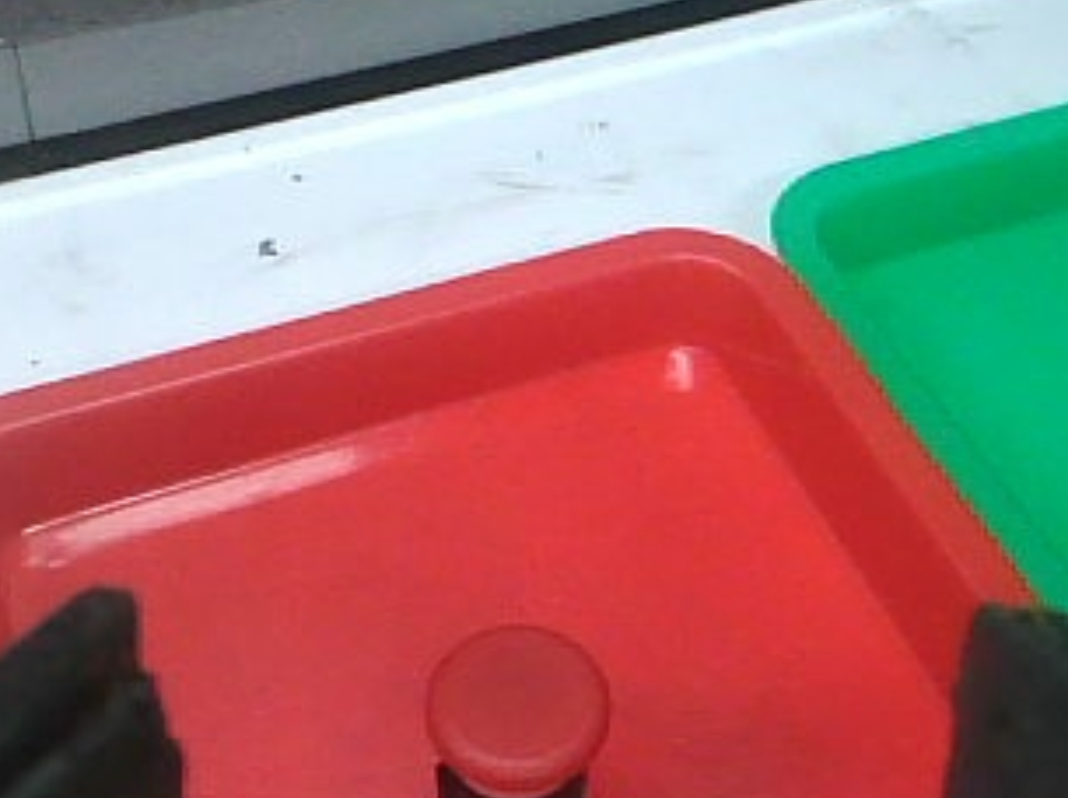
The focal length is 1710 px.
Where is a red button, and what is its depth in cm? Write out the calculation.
Pixel: (516, 698)
Edges: (428, 715), (607, 715)
Apparent size = 607 − 428 = 179 px
Real size ≈ 3.6 cm
Depth = focal length × real size / apparent size = 1710 × 3.6 / 179 = 34.4 cm
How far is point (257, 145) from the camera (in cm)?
58.6
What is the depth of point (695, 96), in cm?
61.8
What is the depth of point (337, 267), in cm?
54.4
